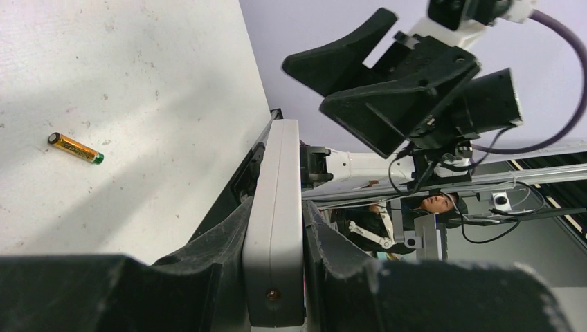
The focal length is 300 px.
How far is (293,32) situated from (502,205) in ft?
2.33

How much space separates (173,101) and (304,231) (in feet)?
1.14

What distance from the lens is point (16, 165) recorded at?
0.675ft

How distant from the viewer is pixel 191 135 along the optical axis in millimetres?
418

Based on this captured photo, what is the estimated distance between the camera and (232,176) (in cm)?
52.8

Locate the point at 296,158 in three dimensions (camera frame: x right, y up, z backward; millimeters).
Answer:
(2, 6, -155)

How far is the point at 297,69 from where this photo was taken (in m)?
0.26

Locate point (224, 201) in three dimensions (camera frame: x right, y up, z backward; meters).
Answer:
(-0.109, -0.052, -0.486)

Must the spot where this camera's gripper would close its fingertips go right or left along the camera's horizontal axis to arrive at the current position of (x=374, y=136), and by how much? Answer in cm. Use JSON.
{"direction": "right", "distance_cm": 7.3}

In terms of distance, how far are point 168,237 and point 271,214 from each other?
28.1 cm

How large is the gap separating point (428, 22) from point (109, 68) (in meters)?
0.31

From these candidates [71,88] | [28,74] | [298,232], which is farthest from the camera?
[71,88]

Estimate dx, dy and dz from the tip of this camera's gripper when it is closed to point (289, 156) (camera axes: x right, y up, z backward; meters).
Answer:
(0.004, 0.024, -0.009)

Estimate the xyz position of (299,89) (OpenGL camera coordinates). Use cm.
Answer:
(2.0, 21.7, -81.3)

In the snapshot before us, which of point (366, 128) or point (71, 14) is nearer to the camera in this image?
point (366, 128)

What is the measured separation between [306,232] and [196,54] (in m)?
0.44

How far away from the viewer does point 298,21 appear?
0.73 metres

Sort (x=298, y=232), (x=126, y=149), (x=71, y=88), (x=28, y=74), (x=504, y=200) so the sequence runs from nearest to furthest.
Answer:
(x=298, y=232) → (x=28, y=74) → (x=71, y=88) → (x=126, y=149) → (x=504, y=200)

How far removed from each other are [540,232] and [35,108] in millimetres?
3858

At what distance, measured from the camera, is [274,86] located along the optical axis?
0.82m

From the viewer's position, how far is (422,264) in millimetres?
33

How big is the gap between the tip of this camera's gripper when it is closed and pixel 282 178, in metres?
0.02

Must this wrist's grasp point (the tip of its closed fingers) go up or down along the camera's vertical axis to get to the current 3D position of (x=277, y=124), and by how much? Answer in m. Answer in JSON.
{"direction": "up", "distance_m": 0.048}

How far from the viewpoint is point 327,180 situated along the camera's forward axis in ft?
1.77

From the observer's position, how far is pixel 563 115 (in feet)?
2.61
